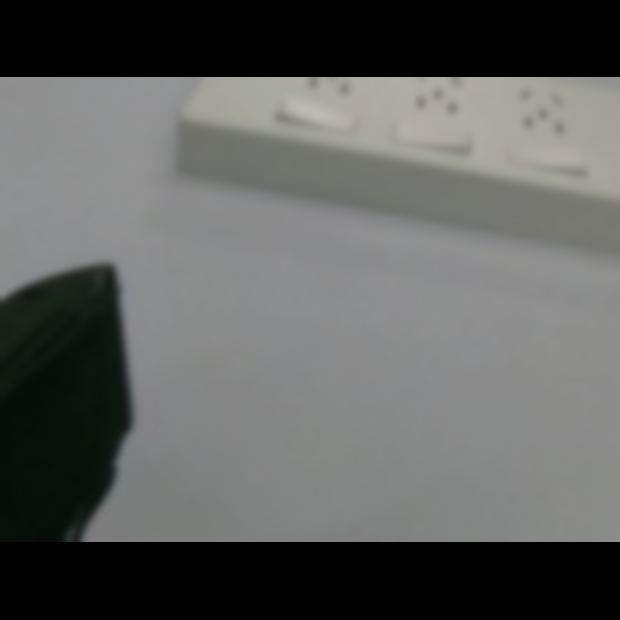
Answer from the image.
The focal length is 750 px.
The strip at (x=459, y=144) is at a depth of 11in.
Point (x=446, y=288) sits 10in from the camera.
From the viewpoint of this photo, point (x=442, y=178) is 11in away.
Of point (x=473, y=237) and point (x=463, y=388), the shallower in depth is point (x=463, y=388).
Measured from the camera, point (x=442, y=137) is 11in away.
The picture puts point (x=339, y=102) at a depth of 11in.
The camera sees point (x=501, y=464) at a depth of 8in.
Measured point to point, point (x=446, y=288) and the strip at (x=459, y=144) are 2in apart.
